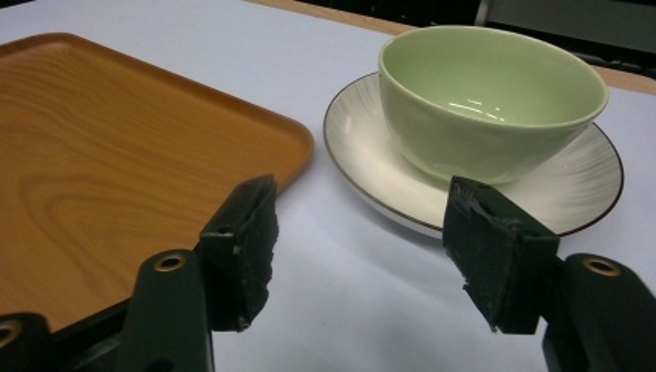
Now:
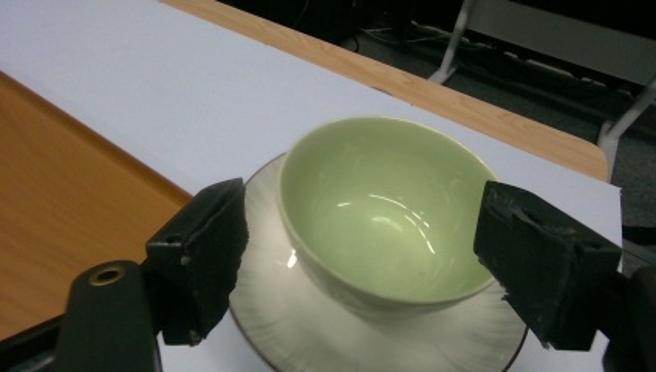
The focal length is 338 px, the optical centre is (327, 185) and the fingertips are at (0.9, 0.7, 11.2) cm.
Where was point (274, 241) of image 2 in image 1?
[366, 146]
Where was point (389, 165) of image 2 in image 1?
[465, 71]
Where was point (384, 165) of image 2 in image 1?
[461, 71]
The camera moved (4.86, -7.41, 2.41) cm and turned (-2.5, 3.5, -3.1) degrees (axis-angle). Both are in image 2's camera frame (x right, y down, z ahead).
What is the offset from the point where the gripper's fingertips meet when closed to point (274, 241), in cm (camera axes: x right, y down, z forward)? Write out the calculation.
Same point in image 1: (366, 146)
Lens distortion: small
With the camera's turn undone = (366, 146) rotated by (2.5, -3.5, 3.1) degrees = (348, 133)
Disparity in y = 133 - 241 = -108 px
Pixels from centre = 133 - 185 = -52 px
Depth = (focal length * move down - pixels from centre * move ahead) / disparity = (338 * (-7.41) - (-52) * 2.41) / (-108) = (-2504.58 - (-125.32)) / (-108) = -2379.26 / (-108) = 22.0 cm
Right of the camera = (x - centre x) * depth / focal length = (274 - 327) * 22.0 / 338 = -3.4 cm
Down from the camera = (y - centre y) * depth / focal length = (241 - 185) * 22.0 / 338 = 3.6 cm
Offset = (right, down, depth) - fingertips = (-3.4, 3.6, 22.0) - (0.9, 0.7, 11.2) = (-4.3, 2.9, 10.8) cm
Would closing now pinch that exact spot? no
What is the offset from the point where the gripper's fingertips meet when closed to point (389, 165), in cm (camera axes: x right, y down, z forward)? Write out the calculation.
Same point in image 1: (465, 71)
Lens distortion: small
With the camera's turn undone = (465, 71) rotated by (2.5, -3.5, 3.1) degrees = (450, 64)
Disparity in y = 64 - 165 = -101 px
Pixels from centre = 64 - 185 = -121 px
Depth = (focal length * move down - pixels from centre * move ahead) / disparity = (338 * (-7.41) - (-121) * 2.41) / (-101) = (-2504.58 - (-291.61)) / (-101) = -2212.97 / (-101) = 21.9 cm
Right of the camera = (x - centre x) * depth / focal length = (389 - 327) * 21.9 / 338 = 4.0 cm
Down from the camera = (y - centre y) * depth / focal length = (165 - 185) * 21.9 / 338 = -1.3 cm
Offset = (right, down, depth) - fingertips = (4.0, -1.3, 21.9) - (0.9, 0.7, 11.2) = (3.1, -2.0, 10.7) cm
Would closing now pinch that exact spot? no
